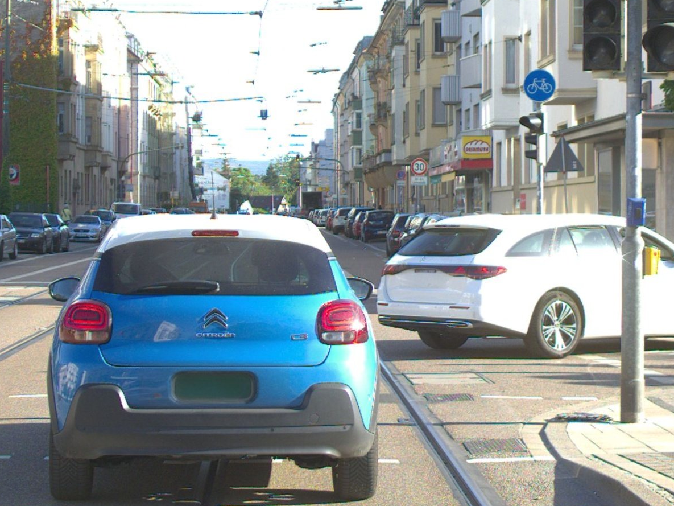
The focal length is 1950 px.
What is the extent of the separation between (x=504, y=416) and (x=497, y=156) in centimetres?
5671

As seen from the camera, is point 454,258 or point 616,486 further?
point 454,258

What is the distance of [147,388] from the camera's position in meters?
9.32

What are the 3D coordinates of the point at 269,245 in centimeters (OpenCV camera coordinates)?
(-34, -4, 983)

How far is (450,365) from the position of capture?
1908cm

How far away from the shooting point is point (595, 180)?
5046 centimetres

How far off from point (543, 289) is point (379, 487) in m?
10.3

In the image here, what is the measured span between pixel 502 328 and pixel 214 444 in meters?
10.4

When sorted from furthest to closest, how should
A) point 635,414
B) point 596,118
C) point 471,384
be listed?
point 596,118
point 471,384
point 635,414

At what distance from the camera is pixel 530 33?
206 ft

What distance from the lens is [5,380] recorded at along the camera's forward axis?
56.8 ft

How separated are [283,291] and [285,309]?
0.33ft

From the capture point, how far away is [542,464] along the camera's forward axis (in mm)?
11705

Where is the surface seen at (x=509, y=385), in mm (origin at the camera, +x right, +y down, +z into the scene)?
(1496, 1137, 16939)

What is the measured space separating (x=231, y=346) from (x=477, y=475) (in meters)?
2.58

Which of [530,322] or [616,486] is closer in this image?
[616,486]

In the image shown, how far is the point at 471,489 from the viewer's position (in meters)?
11.0

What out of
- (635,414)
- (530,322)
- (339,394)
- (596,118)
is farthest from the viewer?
(596,118)

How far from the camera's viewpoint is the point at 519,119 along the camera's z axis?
62970 mm

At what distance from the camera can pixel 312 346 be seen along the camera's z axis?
31.0 ft

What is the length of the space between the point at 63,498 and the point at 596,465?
136 inches

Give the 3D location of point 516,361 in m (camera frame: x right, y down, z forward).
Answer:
(1.83, 1.09, 19.95)
